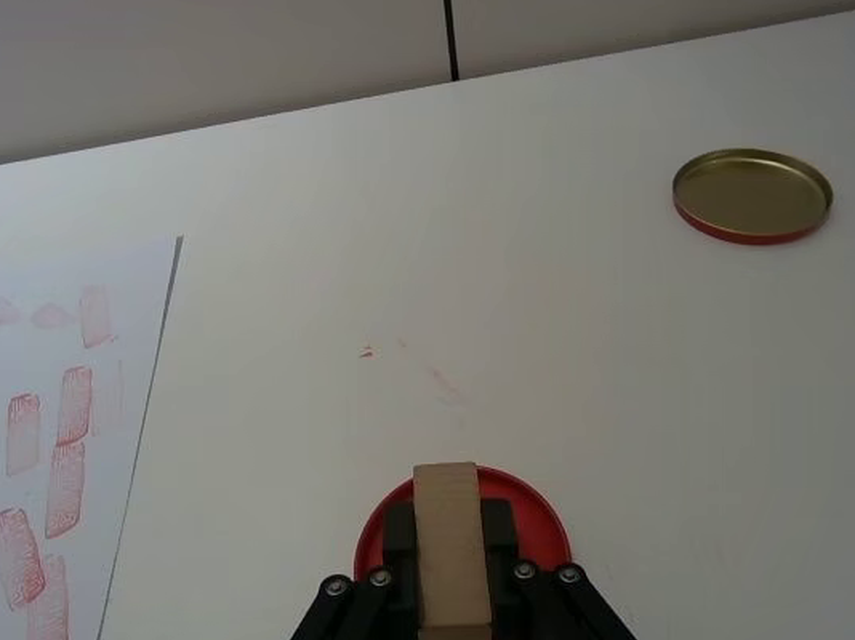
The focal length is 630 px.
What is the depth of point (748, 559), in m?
0.19
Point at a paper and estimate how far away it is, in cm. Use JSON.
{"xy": [37, 352], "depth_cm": 27.0}
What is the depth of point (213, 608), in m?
0.20
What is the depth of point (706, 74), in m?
0.34
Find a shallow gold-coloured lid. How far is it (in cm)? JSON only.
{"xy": [742, 196], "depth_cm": 27.8}
